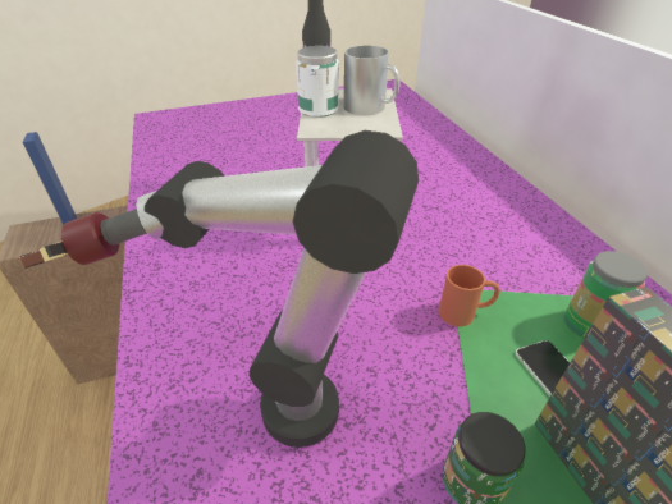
distance from camera to the mug at 368,79? Reply in plain English.
Seen from the camera, the mug at 368,79 lies at a depth of 87.9 cm.

distance from camera to the box at 643,420? Reply in plain English.
Seen from the camera, the box at 643,420 lies at a depth of 50.9 cm.

distance from camera to the point at 389,234? Reply in plain English.
Seen from the camera, the point at 389,234 lies at a depth of 37.0 cm.

distance from camera to the jar at 483,462? Reply in plain English.
Seen from the camera, the jar at 483,462 lies at a depth of 53.2 cm.

distance from camera to the point at 557,379? Reply in plain English.
Seen from the camera, the point at 557,379 lies at a depth of 75.7 cm.

distance from camera to the point at 533,421? Reply in plain English.
Seen from the camera, the point at 533,421 lies at a depth of 70.7 cm.

Pick the farther one: the point at 540,58 or the point at 604,444. Reply in plain English.
As for the point at 540,58 and the point at 604,444, the farther away is the point at 540,58.

How much distance separates the camera from the point at 492,51? Reply in plain English.
The camera sees the point at 492,51 at a depth of 142.8 cm.

